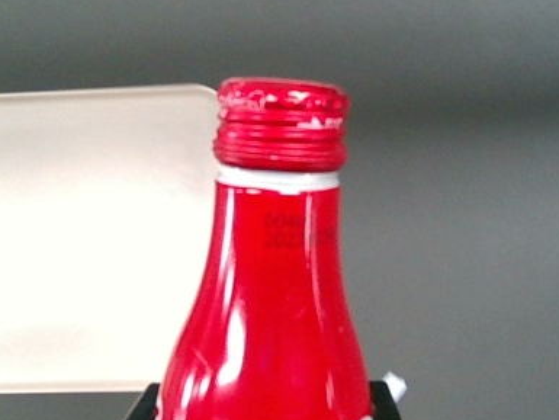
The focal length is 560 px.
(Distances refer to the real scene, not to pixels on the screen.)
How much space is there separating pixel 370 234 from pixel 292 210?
397 mm

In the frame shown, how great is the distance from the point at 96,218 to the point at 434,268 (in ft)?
1.004

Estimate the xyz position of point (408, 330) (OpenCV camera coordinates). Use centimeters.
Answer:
(11.5, 10.7, 49.3)

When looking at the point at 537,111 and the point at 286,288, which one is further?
the point at 537,111

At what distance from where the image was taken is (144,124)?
506mm

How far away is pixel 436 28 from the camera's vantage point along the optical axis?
0.492m

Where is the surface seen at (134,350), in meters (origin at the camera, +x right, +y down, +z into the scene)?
(-0.131, 0.127, 0.506)

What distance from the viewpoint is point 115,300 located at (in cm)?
50.7

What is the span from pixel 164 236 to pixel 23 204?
133mm

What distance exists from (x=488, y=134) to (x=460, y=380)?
22.0cm

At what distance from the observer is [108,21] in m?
0.508

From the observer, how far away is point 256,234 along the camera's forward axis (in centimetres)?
10.7

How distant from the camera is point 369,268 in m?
0.495

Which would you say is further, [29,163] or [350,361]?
[29,163]

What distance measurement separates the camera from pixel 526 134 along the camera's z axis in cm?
48.8

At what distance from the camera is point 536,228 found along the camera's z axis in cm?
48.7

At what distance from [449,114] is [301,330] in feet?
1.393

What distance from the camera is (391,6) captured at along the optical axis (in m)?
0.495

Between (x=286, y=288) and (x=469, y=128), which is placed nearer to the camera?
(x=286, y=288)

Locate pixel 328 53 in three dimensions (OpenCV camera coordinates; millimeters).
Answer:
(44, -139, 498)
